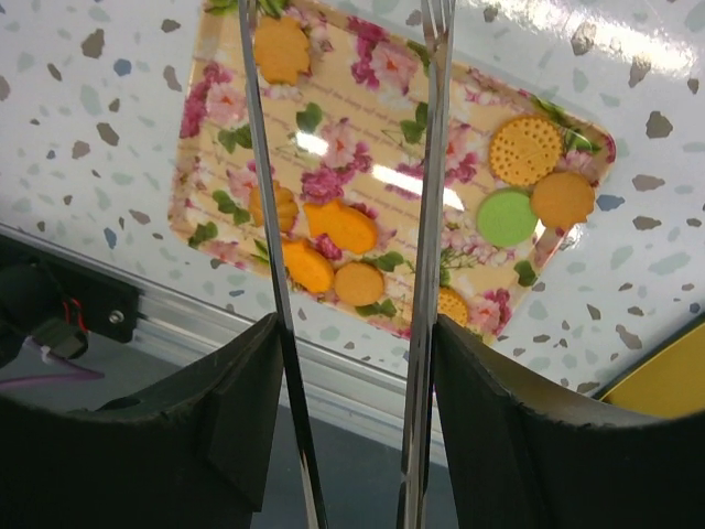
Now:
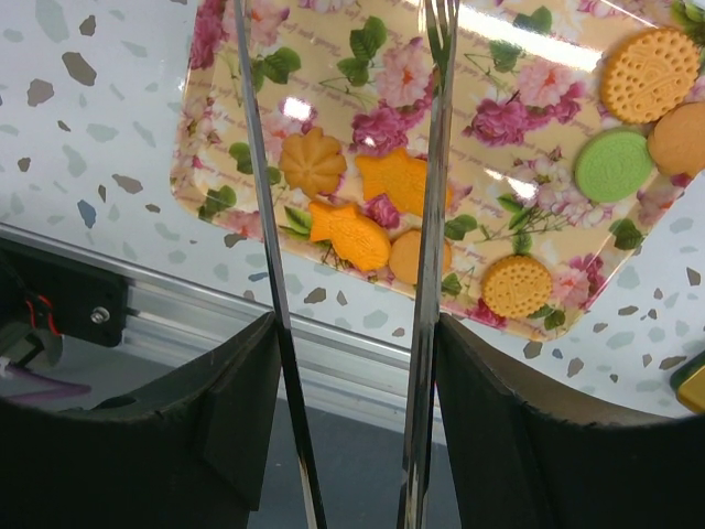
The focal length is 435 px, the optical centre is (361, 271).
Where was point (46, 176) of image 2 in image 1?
[83, 209]
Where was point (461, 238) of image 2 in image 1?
[391, 270]
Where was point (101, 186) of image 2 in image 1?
[121, 218]
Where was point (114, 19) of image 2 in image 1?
[132, 101]
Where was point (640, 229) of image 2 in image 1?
[534, 270]
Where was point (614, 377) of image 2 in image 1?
hidden
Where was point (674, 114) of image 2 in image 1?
[546, 180]
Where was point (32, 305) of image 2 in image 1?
[67, 306]
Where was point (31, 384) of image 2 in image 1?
[62, 368]
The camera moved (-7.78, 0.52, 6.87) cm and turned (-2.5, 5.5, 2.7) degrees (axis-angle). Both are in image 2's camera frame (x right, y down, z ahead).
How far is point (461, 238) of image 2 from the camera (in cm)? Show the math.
Same point in image 1: (391, 270)
Lens distortion: small
With the camera's turn undone = (391, 270) rotated by (2.5, -5.5, -2.7) degrees = (349, 251)
Parallax in x = 349 − 461 = -112 px
Pixels from centre = 349 − 361 = -12 px
Depth = (focal length × move right − pixels from centre × move ahead) ÷ parallax = (435 × (-7.78) − (-12) × 6.87) ÷ (-112) = (-3384.3 − (-82.44)) ÷ (-112) = -3301.86 ÷ (-112) = 29.5 cm
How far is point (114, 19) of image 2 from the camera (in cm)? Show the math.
Same point in image 1: (132, 101)
Lens distortion: small
With the camera's turn undone = (132, 101) rotated by (2.5, -5.5, -2.7) degrees = (62, 81)
Parallax in y = 81 − 19 = 62 px
Pixels from centre = 81 − 271 = -190 px
Depth = (focal length × move down − pixels from centre × move ahead) ÷ parallax = (435 × 0.52 − (-190) × 6.87) ÷ 62 = (226.2 − (-1305.3)) ÷ 62 = 1531.5 ÷ 62 = 24.7 cm
